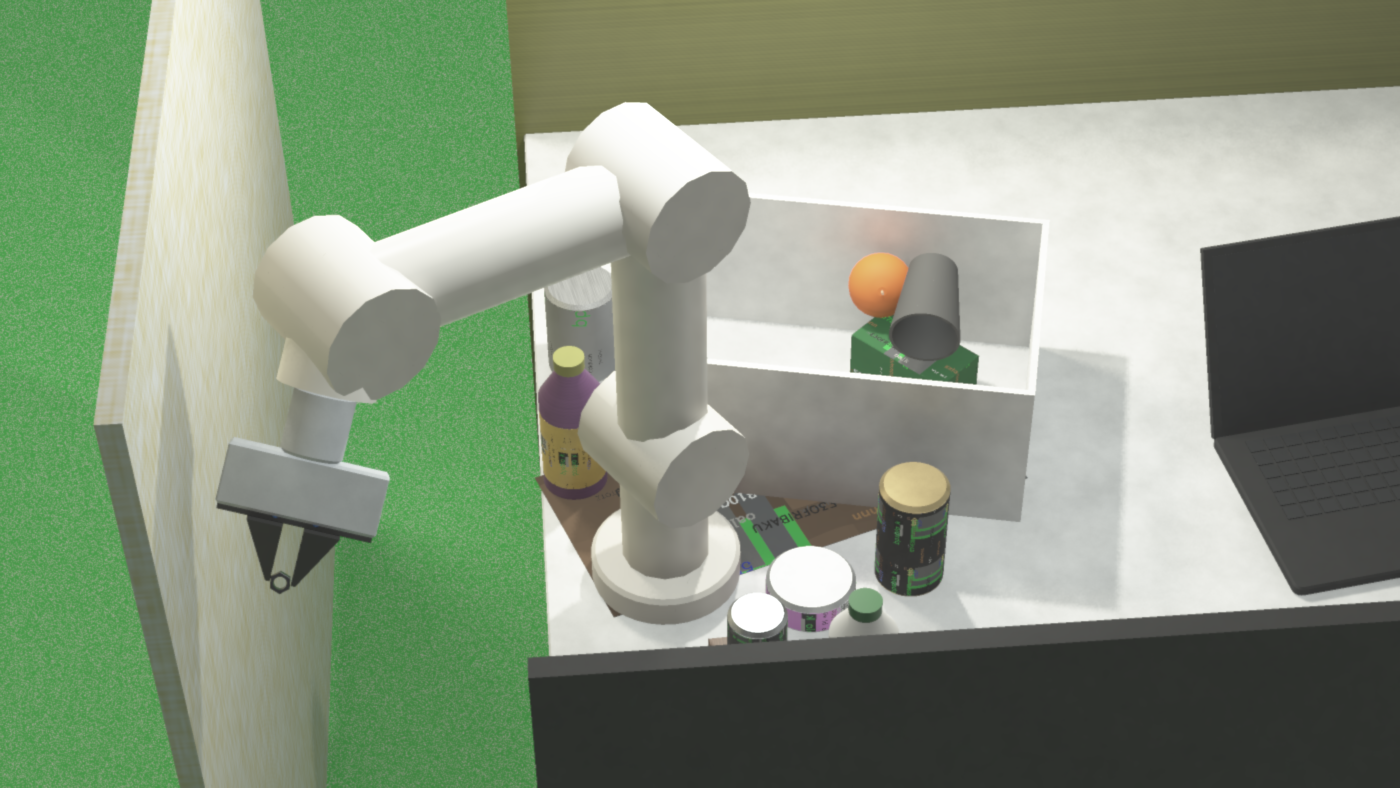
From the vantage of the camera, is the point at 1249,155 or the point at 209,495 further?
the point at 1249,155

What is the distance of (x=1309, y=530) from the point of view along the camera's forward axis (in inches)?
95.98

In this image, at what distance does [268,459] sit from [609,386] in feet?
1.192

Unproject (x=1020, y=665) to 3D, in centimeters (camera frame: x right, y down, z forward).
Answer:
(24.0, 20.3, 188.8)

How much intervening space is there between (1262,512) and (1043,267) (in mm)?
319

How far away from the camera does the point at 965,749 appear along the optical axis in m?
1.951

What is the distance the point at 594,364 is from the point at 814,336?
0.241 m

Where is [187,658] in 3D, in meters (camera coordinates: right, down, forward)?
(-0.407, 0.210, 2.002)

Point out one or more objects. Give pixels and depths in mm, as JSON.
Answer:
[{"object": "can", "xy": [811, 586], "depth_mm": 2359}]

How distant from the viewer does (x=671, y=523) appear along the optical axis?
227.7 cm

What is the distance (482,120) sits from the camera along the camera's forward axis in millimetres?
3954

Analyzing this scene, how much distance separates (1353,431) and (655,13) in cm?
89.4

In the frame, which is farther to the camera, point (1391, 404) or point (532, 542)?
point (532, 542)

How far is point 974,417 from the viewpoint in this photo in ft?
7.806

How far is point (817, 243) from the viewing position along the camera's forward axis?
2595mm

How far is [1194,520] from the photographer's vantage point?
2466mm

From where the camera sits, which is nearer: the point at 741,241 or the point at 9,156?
the point at 741,241

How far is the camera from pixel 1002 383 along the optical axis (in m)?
2.606
